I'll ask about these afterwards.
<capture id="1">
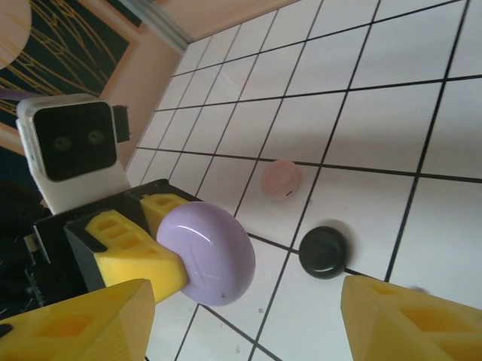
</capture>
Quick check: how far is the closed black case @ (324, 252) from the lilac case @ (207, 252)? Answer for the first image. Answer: 18 cm
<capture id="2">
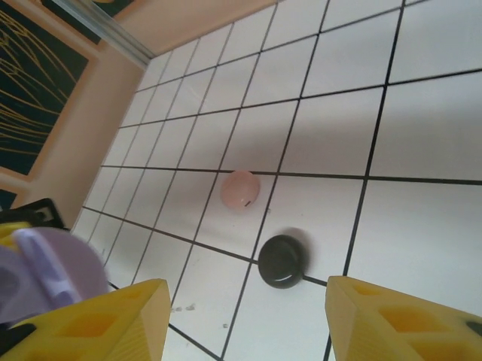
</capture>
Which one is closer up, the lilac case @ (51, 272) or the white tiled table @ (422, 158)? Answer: the lilac case
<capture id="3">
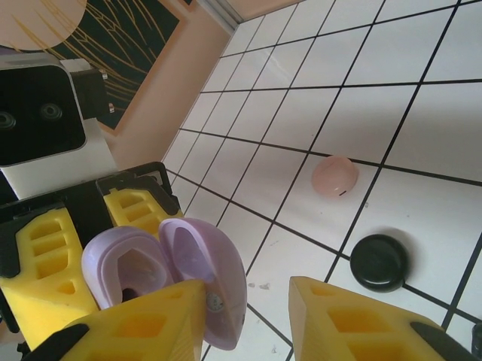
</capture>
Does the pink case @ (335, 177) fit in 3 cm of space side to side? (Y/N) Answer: N
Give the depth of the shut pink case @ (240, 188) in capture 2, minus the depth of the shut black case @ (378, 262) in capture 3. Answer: 9 cm
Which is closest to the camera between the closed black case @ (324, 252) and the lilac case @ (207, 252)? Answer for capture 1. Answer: the lilac case
